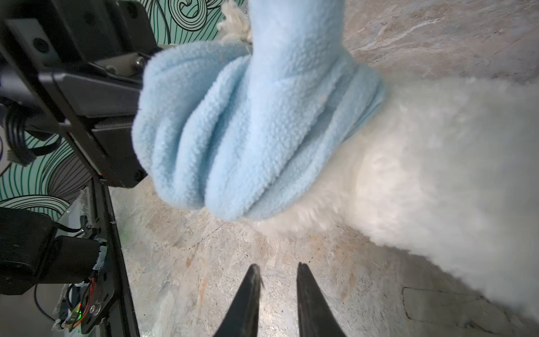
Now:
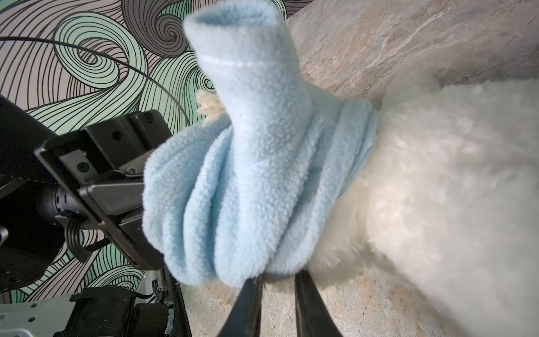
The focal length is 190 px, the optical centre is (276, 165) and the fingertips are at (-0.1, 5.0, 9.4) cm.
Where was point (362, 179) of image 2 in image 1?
[363, 135]
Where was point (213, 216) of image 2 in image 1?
[217, 134]
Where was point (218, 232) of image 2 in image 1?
[220, 151]
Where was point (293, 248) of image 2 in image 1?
[293, 179]
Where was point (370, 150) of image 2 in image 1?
[378, 106]
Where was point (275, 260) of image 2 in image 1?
[273, 187]
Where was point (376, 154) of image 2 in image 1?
[380, 114]
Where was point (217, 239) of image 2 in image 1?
[218, 158]
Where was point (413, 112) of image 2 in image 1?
[416, 88]
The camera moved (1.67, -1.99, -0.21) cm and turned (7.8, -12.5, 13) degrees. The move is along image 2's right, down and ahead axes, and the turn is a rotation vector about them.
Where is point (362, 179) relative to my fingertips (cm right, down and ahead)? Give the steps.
In image 1: (363, 135)
Lens distortion: small
With the camera's turn undone = (363, 135) rotated by (-7.8, 12.5, -13) degrees = (409, 133)
Disparity in x = 409 - 362 = 47 px
Pixels from centre = 409 - 276 = 133 px
Depth = (focal length × move right - pixels from centre × move ahead) / disparity = (190 × 1.67 - 133 × (-0.21)) / 47 = (317.3 - (-27.93)) / 47 = 345.23 / 47 = 7.3 cm
Right of the camera = (x - centre x) × depth / focal length = (362 - 276) × 7.3 / 190 = 3.3 cm
Down from the camera = (y - centre y) × depth / focal length = (179 - 165) × 7.3 / 190 = 0.5 cm
From the fingertips = (right, down, depth) - fingertips = (3.3, 0.5, 7.3) - (-0.1, 5.0, 9.4) = (3.4, -4.5, -2.1) cm
Between the fingers? no
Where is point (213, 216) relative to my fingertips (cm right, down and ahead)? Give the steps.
In image 1: (217, 134)
Lens distortion: small, but non-square pixels can throw off triangulation
Depth by eye ≈ 8.2 cm
Right of the camera = (x - centre x) × depth / focal length = (213 - 276) × 8.2 / 190 = -2.7 cm
Down from the camera = (y - centre y) × depth / focal length = (216 - 165) × 8.2 / 190 = 2.2 cm
From the fingertips = (right, down, depth) - fingertips = (-2.7, 2.2, 8.2) - (-0.1, 5.0, 9.4) = (-2.6, -2.8, -1.2) cm
Between the fingers? no
